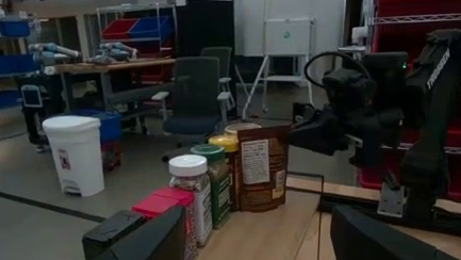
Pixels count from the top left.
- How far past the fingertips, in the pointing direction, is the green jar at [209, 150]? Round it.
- About 13 inches.
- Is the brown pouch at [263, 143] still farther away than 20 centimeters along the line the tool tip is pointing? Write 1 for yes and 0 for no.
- 1
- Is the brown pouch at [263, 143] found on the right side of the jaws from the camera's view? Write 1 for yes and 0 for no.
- 1
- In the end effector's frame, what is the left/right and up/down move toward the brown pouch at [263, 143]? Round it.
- 1 inch right and 3 inches down.
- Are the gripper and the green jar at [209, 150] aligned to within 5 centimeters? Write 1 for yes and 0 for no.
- 0
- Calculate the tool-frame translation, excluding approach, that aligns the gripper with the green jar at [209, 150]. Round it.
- It's 1 inch left and 3 inches down in the gripper's frame.
